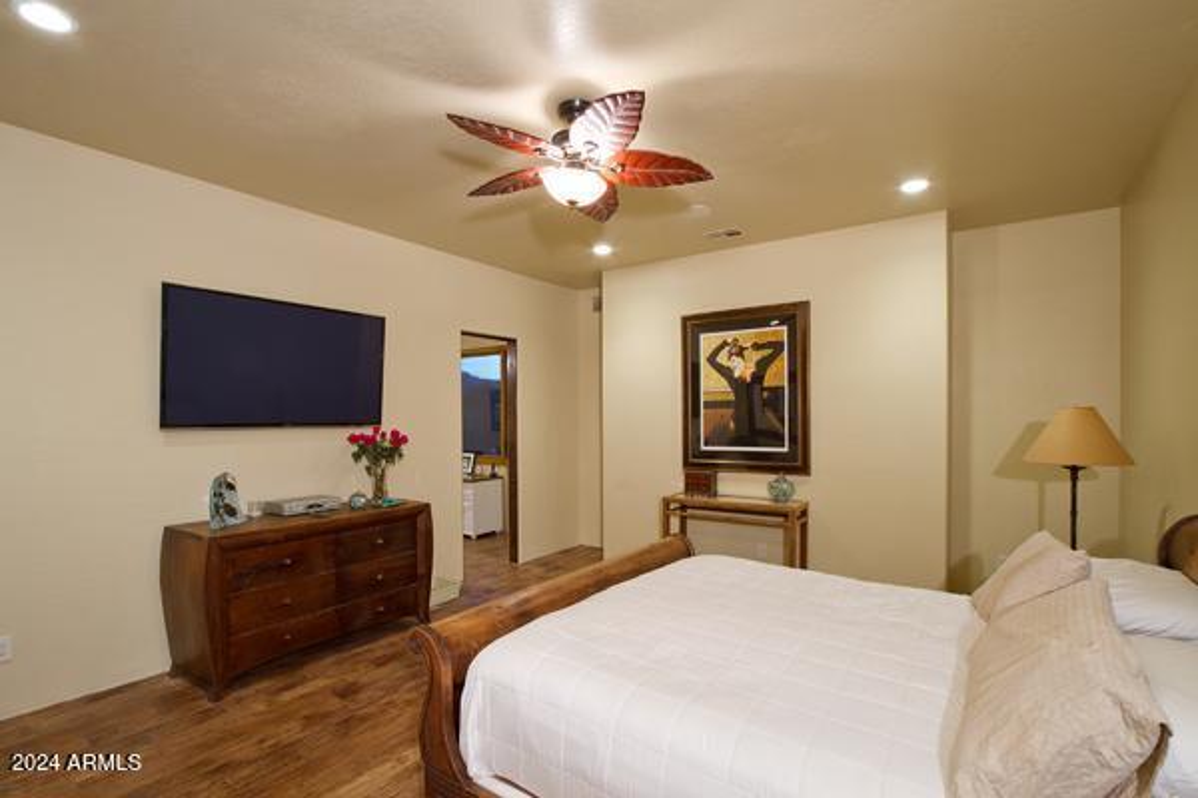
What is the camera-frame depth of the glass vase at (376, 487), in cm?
374.8
